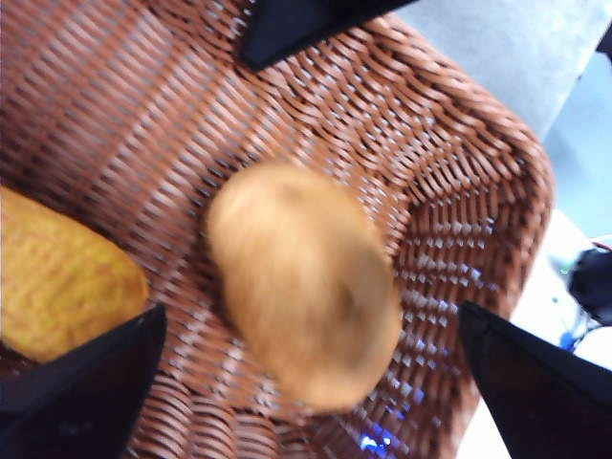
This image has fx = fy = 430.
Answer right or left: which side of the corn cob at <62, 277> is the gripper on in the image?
right
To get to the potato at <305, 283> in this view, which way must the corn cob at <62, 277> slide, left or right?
right
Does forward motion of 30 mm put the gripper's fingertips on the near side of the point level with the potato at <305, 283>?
yes
